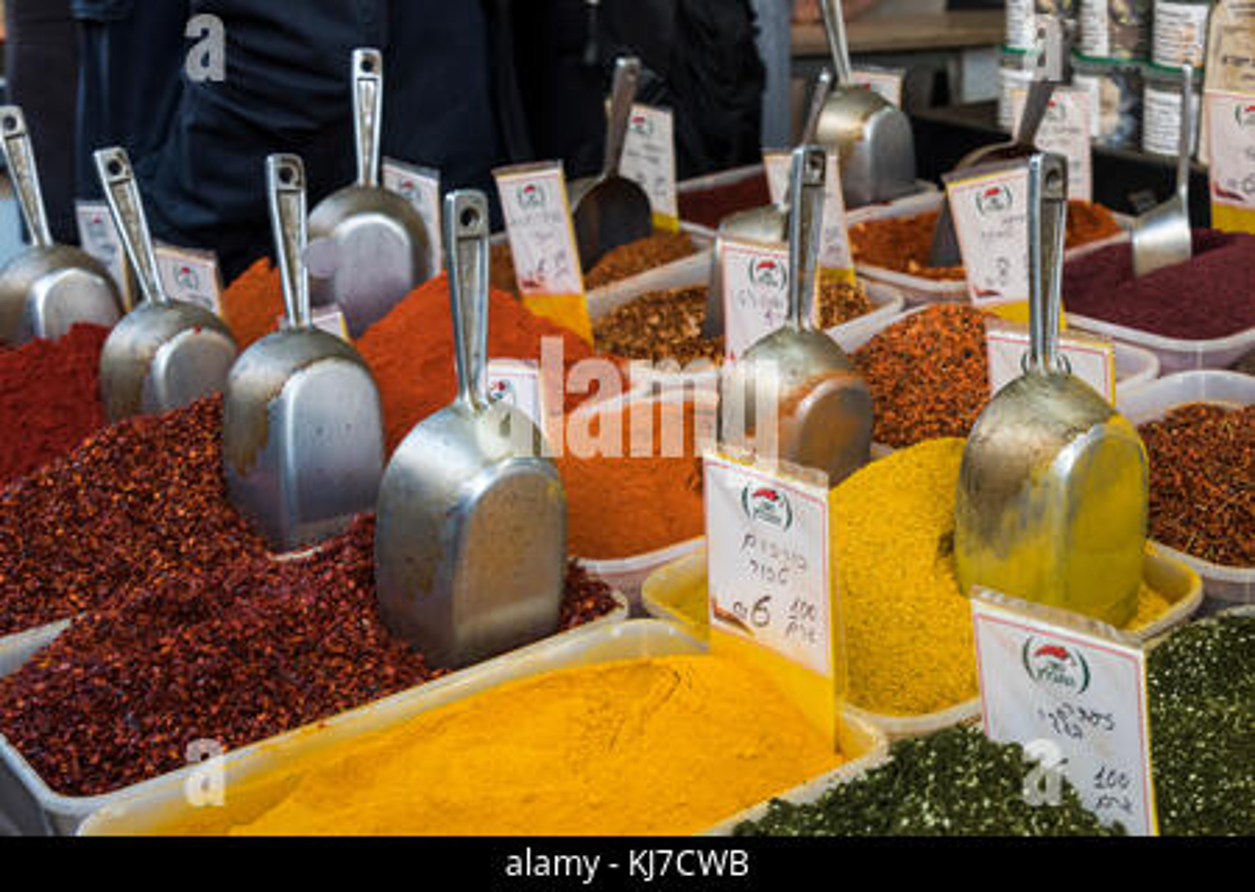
Query: I need the width of the price sign holder at [776, 578].
1: 0.102 m
2: 0.060 m
3: 0.173 m
4: 0.036 m
Result: 2
Query: What's the metal scoop at [469, 494]'s width?
1: 0.034 m
2: 0.057 m
3: 0.095 m
Result: 3
Query: Is the pile of ground spice at [921, 227] or is the white plastic tray at [425, 701] the farther one from the camera?
1: the white plastic tray
2: the pile of ground spice
Result: 2
Query: Straight-line distance, the white plastic tray at [425, 701] to the price sign holder at [776, 578]?
1: 0.185 m
2: 0.123 m
3: 0.081 m
4: 0.054 m
Result: 1
